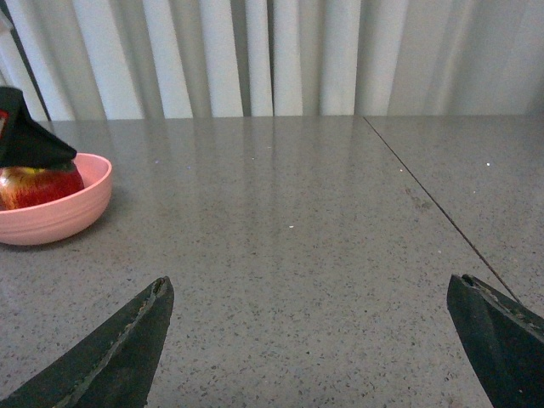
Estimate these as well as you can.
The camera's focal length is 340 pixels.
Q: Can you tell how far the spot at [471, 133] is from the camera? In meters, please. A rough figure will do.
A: 0.61 m.
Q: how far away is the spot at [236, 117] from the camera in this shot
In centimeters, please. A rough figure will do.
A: 72 cm.
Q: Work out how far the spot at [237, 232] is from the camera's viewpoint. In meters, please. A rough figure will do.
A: 0.34 m.
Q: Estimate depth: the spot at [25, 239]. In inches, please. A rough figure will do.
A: 11 in.
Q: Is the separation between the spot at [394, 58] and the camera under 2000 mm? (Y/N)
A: Y.
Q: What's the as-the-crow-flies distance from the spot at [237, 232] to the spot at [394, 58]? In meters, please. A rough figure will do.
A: 0.54 m.
